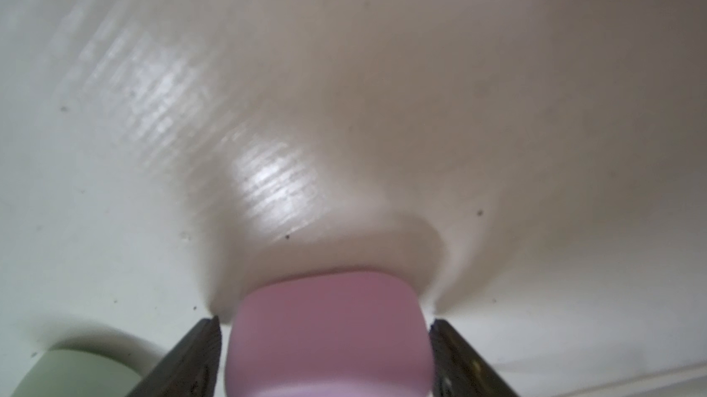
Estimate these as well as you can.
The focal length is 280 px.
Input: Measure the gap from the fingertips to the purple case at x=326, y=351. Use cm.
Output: around 2.9 cm
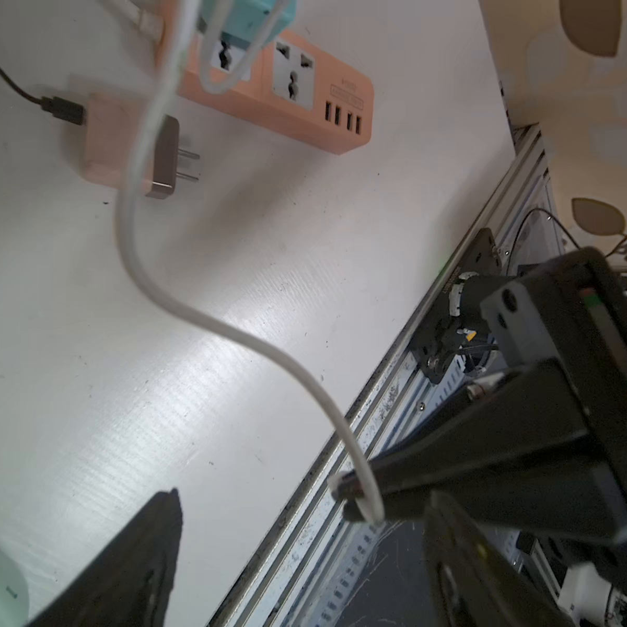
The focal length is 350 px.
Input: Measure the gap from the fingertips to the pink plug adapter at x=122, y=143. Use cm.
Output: around 18.7 cm
